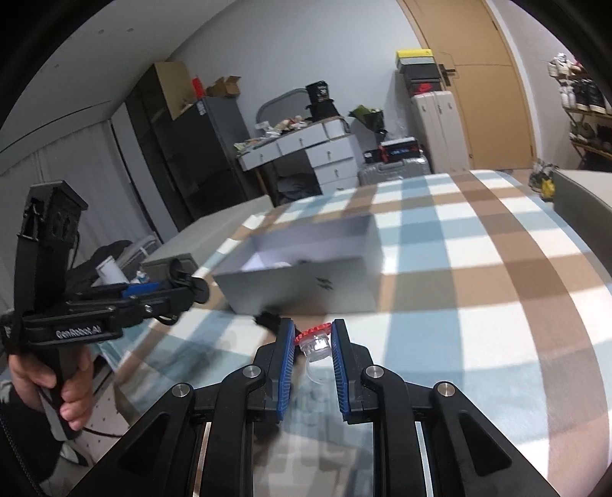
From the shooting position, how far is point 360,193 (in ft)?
1.857

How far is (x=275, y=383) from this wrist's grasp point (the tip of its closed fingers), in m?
0.059

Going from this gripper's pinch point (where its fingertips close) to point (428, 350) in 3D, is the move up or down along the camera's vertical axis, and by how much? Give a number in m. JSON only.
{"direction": "down", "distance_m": 0.030}

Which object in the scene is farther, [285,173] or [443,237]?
[285,173]

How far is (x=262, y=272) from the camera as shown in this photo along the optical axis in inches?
9.06

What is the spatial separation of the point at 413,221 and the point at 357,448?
12.80 inches

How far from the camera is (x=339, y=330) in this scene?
4.22 inches

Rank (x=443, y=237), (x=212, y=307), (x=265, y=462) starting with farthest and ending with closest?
(x=212, y=307) > (x=443, y=237) > (x=265, y=462)

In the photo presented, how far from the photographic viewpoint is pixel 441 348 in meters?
0.154

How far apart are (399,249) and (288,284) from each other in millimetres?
156

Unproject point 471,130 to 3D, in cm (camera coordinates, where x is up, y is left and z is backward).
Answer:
(117.6, -138.2, -146.1)

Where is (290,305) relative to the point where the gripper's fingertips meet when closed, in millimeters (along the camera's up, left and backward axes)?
(-6, 25, -116)

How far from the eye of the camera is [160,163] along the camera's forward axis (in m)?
2.159

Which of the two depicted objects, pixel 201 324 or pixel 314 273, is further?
pixel 201 324

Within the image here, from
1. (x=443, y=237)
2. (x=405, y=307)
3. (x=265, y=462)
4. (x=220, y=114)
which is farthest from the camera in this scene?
(x=220, y=114)

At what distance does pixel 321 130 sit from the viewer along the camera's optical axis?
150.9 centimetres

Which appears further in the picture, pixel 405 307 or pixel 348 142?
pixel 348 142

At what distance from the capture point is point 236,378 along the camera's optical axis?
70mm

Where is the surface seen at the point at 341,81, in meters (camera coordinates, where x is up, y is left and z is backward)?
(1.604, -0.249, -1.590)

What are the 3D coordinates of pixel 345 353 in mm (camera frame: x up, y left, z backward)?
(-35, -13, -90)

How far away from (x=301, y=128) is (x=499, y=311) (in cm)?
178.0

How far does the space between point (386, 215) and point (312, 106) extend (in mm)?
1556

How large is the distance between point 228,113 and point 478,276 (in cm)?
241.2

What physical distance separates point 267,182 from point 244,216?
1.637 metres

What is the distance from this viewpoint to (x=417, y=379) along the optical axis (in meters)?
0.142

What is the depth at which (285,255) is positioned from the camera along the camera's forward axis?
13.11 inches

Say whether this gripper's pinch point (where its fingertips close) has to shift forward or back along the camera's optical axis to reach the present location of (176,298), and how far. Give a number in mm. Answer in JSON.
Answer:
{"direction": "forward", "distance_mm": 23}
